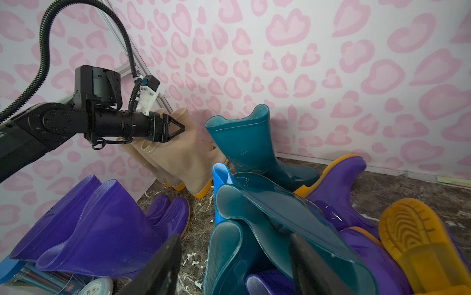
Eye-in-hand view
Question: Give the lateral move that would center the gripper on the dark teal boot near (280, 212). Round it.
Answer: right: 5 centimeters

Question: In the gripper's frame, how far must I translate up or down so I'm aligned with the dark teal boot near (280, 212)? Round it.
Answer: down: 5 centimeters

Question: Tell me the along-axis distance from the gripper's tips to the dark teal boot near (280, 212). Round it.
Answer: about 7 centimeters

